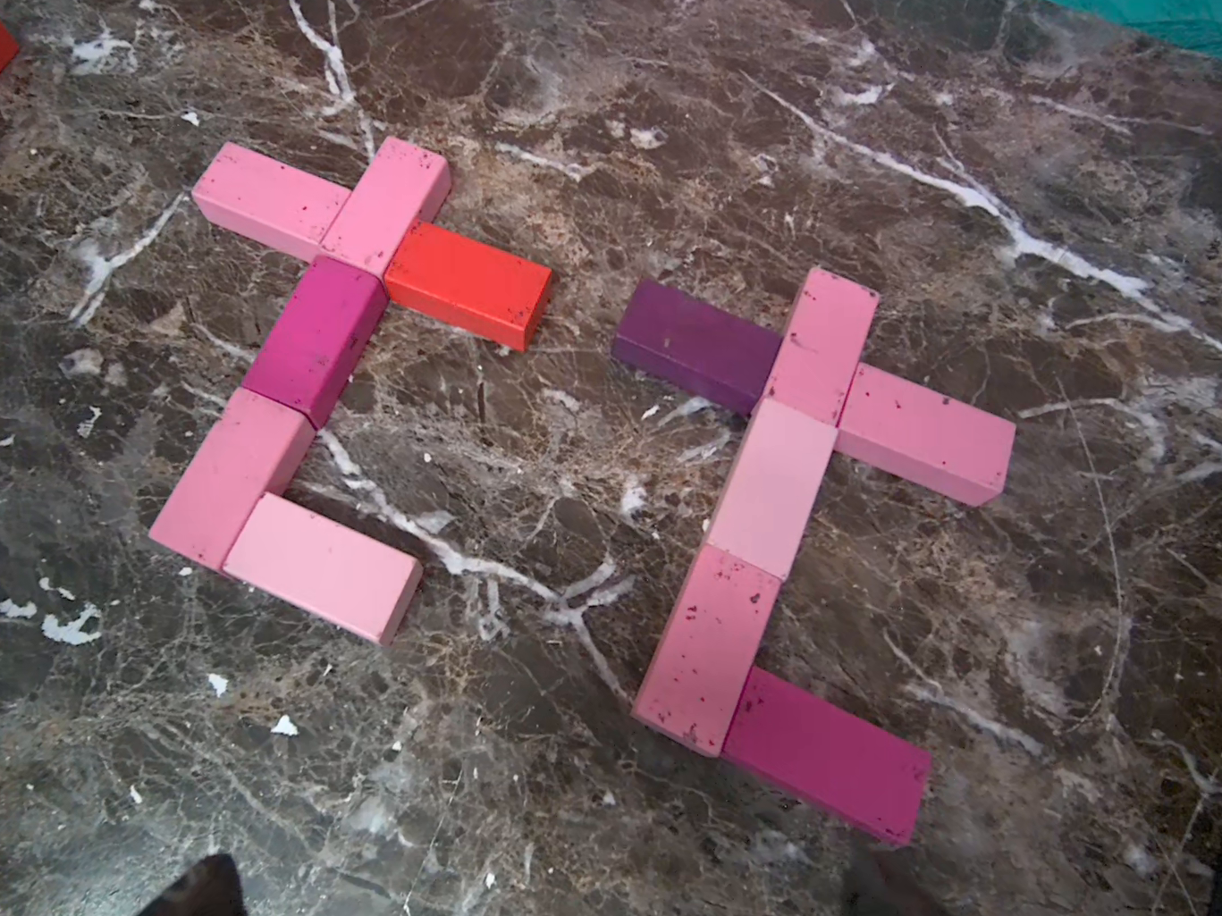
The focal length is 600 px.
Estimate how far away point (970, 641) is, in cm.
21.5
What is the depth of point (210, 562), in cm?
20.6
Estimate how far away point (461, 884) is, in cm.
19.2
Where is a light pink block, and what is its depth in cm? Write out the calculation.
Position in the image: (916, 432)
Edge pixels: (846, 405), (1006, 470)
Size in the image = sqrt((1006 - 846)^2 + (470 - 405)^2) = 173 px
Physical size ≈ 6.0 cm
Distance from the camera = focal length * physical size / size in the image = 600 * 6.0 / 173 = 20.8 cm
